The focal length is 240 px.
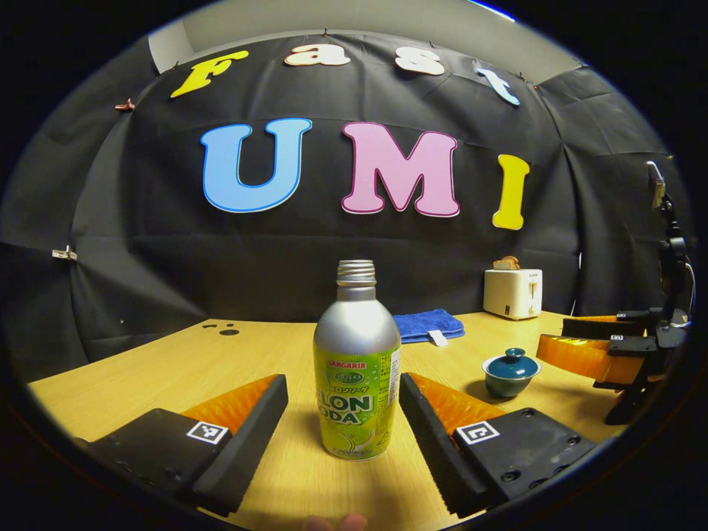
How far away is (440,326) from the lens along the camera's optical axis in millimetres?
461

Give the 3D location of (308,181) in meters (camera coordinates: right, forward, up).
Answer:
(-0.099, 0.484, 0.210)

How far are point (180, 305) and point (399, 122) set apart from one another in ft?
2.55

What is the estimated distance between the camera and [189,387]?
21.8 centimetres

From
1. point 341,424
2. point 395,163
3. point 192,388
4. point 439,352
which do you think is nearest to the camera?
point 341,424

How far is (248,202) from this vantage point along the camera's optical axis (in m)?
0.47

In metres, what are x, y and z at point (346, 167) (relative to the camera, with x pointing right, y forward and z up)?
(-0.016, 0.489, 0.250)

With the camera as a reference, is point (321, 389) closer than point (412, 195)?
Yes

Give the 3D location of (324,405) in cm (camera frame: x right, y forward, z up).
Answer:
(-1.9, 13.2, -10.7)

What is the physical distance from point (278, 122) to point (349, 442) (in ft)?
2.16

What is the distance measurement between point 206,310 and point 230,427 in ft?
1.76

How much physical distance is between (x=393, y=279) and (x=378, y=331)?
41.4 centimetres

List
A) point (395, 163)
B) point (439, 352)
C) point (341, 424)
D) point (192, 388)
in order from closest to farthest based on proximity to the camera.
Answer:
point (341, 424)
point (192, 388)
point (439, 352)
point (395, 163)

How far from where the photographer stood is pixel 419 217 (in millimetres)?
533

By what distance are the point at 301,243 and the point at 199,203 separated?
0.929 ft

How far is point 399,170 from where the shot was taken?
50.2 cm

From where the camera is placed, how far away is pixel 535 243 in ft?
1.92

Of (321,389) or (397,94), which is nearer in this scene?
(321,389)

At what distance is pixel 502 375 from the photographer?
18.4cm

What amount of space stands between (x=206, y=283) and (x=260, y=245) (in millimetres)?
179

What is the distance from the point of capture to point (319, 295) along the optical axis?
527 mm

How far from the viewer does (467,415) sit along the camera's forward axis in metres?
0.08
